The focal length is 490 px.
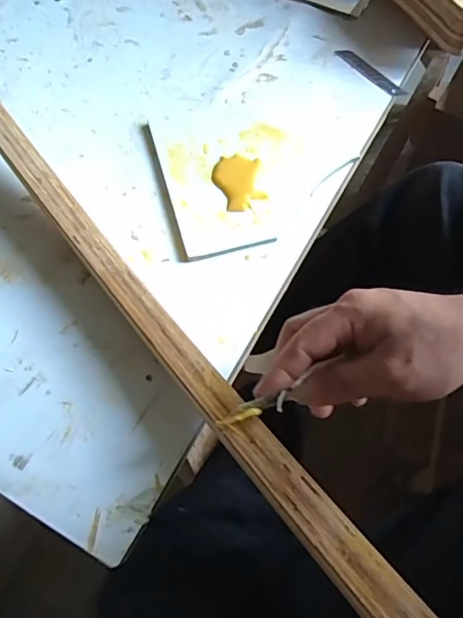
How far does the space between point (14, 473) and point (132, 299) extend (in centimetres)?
15.0

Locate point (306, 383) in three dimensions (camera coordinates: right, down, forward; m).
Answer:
(0.047, 0.046, 0.307)

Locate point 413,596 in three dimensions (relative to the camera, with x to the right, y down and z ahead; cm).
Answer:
(9.4, 14.8, 25.6)

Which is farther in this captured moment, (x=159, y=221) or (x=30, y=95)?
(x=30, y=95)

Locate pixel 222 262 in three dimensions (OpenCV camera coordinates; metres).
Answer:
(-0.008, -0.043, 0.442)

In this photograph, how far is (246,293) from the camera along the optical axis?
0.429 metres

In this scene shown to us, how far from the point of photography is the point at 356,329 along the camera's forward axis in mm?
287

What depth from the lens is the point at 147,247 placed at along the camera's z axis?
45.1cm

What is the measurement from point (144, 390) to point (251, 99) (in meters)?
0.343

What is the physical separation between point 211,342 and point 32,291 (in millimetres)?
165

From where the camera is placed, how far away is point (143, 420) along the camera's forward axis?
0.382 metres

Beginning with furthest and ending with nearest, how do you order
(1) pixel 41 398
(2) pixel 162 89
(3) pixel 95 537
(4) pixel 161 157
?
(2) pixel 162 89 → (4) pixel 161 157 → (1) pixel 41 398 → (3) pixel 95 537

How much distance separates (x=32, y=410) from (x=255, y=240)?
0.762ft

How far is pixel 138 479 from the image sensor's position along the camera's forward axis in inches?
14.28

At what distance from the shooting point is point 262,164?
48.5 cm

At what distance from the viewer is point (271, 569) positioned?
37.7 centimetres

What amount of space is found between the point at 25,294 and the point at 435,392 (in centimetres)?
33.9

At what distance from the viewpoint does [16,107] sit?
0.541 metres

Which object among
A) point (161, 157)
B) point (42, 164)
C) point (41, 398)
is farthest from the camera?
point (161, 157)

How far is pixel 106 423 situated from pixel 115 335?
7.1 centimetres

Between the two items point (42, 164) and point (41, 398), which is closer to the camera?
point (41, 398)

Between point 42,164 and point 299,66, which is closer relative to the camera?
point 42,164

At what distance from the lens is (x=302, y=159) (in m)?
0.495
